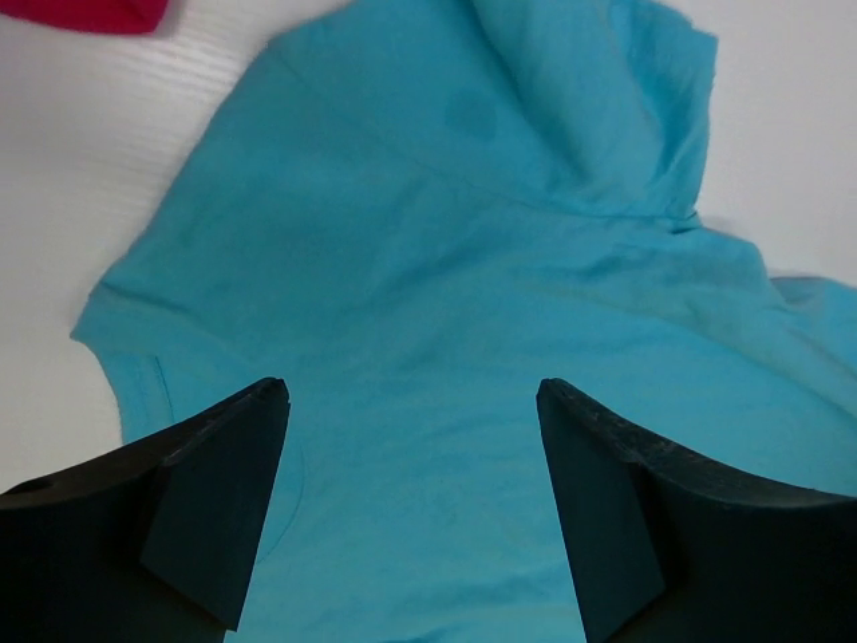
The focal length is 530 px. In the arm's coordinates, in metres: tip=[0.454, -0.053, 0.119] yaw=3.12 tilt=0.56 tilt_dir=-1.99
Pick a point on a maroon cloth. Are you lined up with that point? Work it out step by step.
Maroon cloth: at (131, 19)
Spot straight below the gripper: (367, 286)
Error right in the image: about -0.075 m
Error up in the image: about 0.103 m
Image right, in the arm's axes = (cos(yaw), sin(yaw)) = (cos(3.12), sin(3.12)) = (-1.000, 0.022)
Image up, in the arm's axes = (-sin(yaw), cos(yaw)) = (-0.022, -1.000)
Move = error right * image right + error up * image up = -0.075 * (-1.000, 0.022) + 0.103 * (-0.022, -1.000) = (0.073, -0.105) m
Goal = tip + move = (0.454, -0.053) + (0.073, -0.105) = (0.527, -0.158) m
Distance to move = sqrt(0.073^2 + (-0.105)^2) = 0.128 m
Lined up (within 0.02 m)? 0.128 >= 0.02, so no
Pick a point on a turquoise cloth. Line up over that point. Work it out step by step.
Turquoise cloth: at (430, 215)
Spot straight below the gripper: (367, 286)
Error right in the image: about 0.029 m
Error up in the image: about 0.032 m
Image right, in the arm's axes = (cos(yaw), sin(yaw)) = (cos(3.12), sin(3.12)) = (-1.000, 0.022)
Image up, in the arm's axes = (-sin(yaw), cos(yaw)) = (-0.022, -1.000)
Move = error right * image right + error up * image up = 0.029 * (-1.000, 0.022) + 0.032 * (-0.022, -1.000) = (-0.030, -0.031) m
Goal = tip + move = (0.454, -0.053) + (-0.030, -0.031) = (0.424, -0.084) m
Distance to move = sqrt((-0.030)^2 + (-0.031)^2) = 0.043 m
Already lined up (within 0.02 m)? 0.043 >= 0.02, so no
